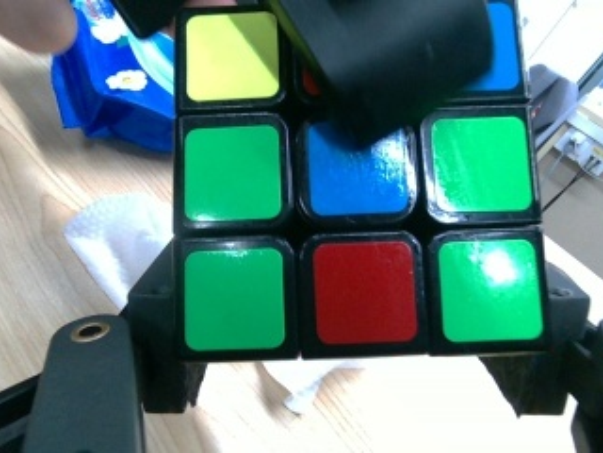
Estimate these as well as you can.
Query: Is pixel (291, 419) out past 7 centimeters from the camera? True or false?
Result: True
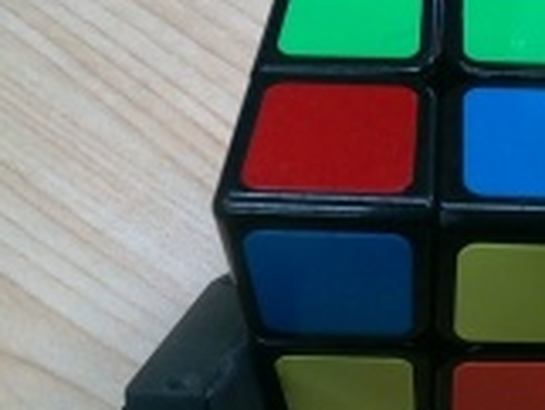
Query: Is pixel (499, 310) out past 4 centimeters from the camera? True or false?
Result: True
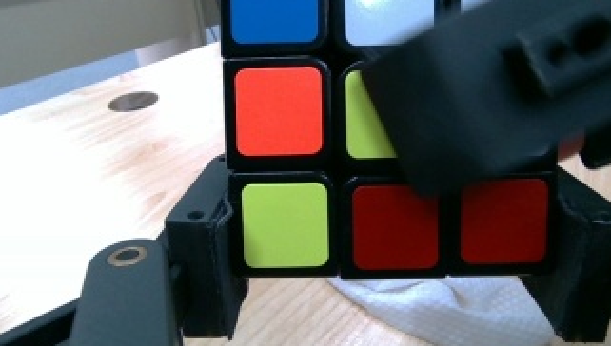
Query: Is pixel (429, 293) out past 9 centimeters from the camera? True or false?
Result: True
